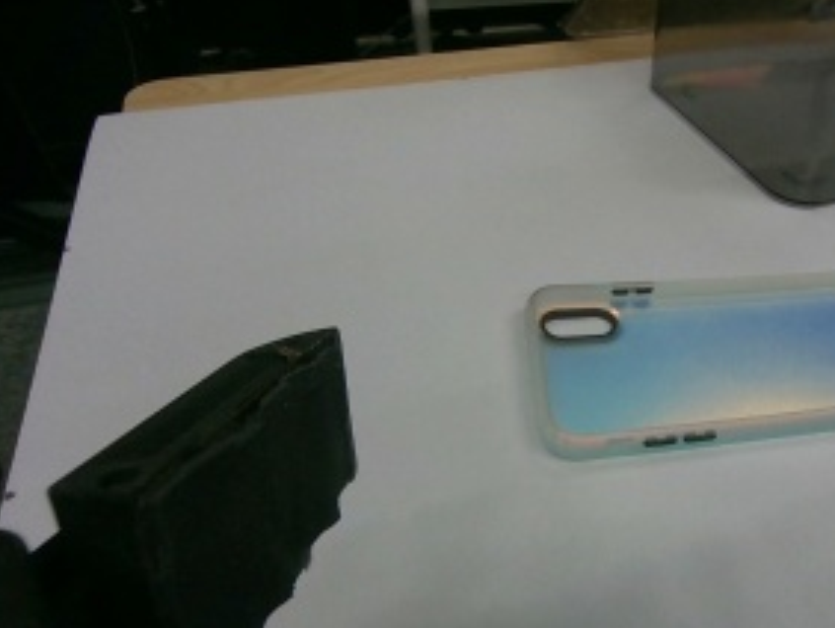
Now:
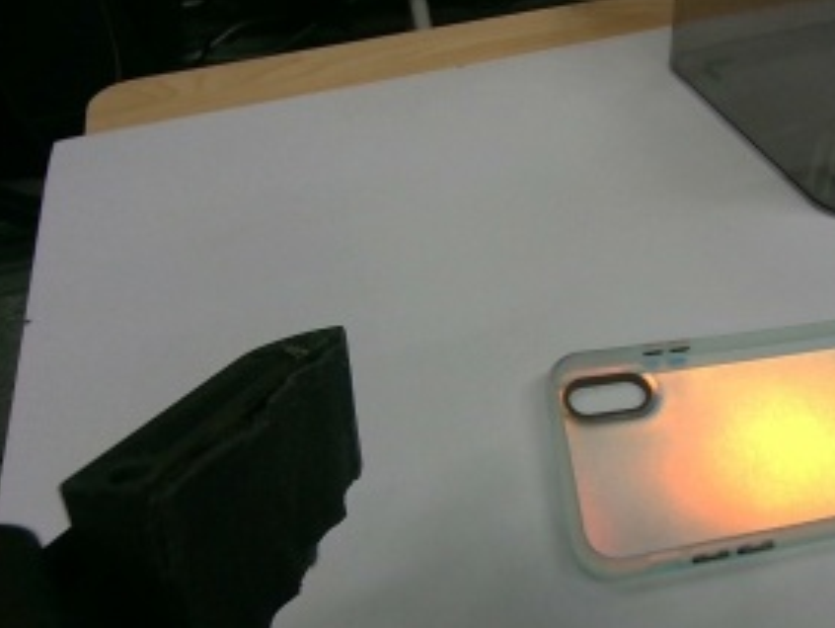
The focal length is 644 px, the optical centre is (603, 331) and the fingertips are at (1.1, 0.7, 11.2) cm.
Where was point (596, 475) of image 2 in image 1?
[565, 380]
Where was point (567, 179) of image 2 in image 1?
[554, 165]
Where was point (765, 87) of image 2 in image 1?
[733, 106]
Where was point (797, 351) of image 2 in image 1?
[747, 300]
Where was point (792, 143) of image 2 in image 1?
[754, 149]
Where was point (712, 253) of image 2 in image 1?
[678, 225]
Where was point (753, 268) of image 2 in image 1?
[714, 238]
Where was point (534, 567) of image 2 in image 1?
[508, 452]
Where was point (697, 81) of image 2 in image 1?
[674, 99]
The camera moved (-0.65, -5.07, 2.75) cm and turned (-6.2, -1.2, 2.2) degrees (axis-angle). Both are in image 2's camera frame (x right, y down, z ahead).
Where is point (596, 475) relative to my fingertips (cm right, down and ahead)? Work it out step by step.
In image 1: (565, 380)
Lens distortion: small
Without the rotation = (565, 380) rotated by (6.2, 1.2, -2.2) degrees = (579, 311)
Parallax in y = 311 - 475 = -164 px
Pixels from centre = 311 - 331 = -20 px
Depth = (focal length · move down - pixels from centre · move ahead) / parallax = (644 · (-5.07) - (-20) · 2.75) / (-164) = (-3265.08 - (-55)) / (-164) = -3210.08 / (-164) = 19.6 cm
Right of the camera = (x - centre x) · depth / focal length = (596 - 603) · 19.6 / 644 = -0.2 cm
Down from the camera = (y - centre y) · depth / focal length = (475 - 331) · 19.6 / 644 = 4.4 cm
Offset = (right, down, depth) - fingertips = (-0.2, 4.4, 19.6) - (1.1, 0.7, 11.2) = (-1.3, 3.7, 8.4) cm
Between the fingers? no
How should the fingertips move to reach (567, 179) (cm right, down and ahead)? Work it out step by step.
In image 1: (554, 165)
Lens distortion: small
Without the rotation = (554, 165) rotated by (6.2, 1.2, -2.2) degrees = (558, 90)
Parallax in y = 90 - 179 = -89 px
Pixels from centre = 90 - 331 = -241 px
Depth = (focal length · move down - pixels from centre · move ahead) / parallax = (644 · (-5.07) - (-241) · 2.75) / (-89) = (-3265.08 - (-662.75)) / (-89) = -2602.33 / (-89) = 29.2 cm
Right of the camera = (x - centre x) · depth / focal length = (567 - 603) · 29.2 / 644 = -1.6 cm
Down from the camera = (y - centre y) · depth / focal length = (179 - 331) · 29.2 / 644 = -6.9 cm
Offset = (right, down, depth) - fingertips = (-1.6, -6.9, 29.2) - (1.1, 0.7, 11.2) = (-2.7, -7.6, 18.0) cm
Between the fingers? no
